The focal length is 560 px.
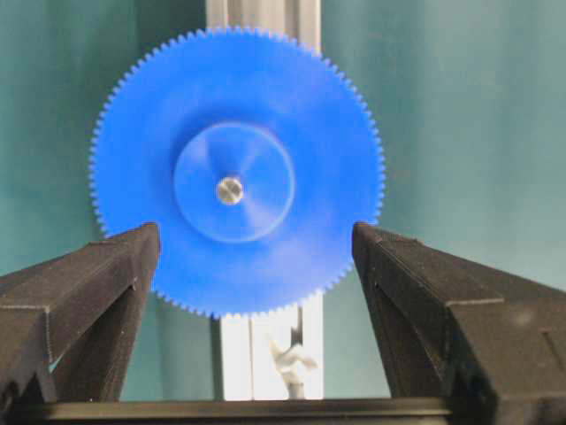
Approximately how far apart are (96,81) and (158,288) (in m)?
0.13

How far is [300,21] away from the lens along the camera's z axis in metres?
0.29

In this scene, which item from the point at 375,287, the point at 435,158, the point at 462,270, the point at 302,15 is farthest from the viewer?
the point at 435,158

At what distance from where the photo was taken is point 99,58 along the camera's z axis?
32.8cm

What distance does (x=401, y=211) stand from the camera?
342mm

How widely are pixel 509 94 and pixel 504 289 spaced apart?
10.14 inches

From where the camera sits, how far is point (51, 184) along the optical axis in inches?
13.52

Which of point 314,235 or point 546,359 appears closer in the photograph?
point 546,359

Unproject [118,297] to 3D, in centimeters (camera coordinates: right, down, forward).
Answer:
(-3.8, 2.2, 14.0)

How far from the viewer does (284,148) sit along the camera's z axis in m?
0.28

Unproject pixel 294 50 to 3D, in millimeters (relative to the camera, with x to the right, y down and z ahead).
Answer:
(11, -78, 277)

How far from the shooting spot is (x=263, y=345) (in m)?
0.34

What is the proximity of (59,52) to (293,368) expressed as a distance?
23.1 cm

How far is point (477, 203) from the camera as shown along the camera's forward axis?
0.34m

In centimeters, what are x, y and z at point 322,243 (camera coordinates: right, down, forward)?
(2.6, 1.8, 29.6)

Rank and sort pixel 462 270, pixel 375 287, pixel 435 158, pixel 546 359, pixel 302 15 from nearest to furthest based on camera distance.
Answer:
pixel 546 359 < pixel 462 270 < pixel 375 287 < pixel 302 15 < pixel 435 158

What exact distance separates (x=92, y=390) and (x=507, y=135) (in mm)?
285

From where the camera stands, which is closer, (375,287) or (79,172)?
(375,287)

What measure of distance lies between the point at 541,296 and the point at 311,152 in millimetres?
196

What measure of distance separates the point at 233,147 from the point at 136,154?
5.1 centimetres

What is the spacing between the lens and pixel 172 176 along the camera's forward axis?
28.8 cm

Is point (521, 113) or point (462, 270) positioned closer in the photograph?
point (462, 270)

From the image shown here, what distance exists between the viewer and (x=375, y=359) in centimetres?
35.8
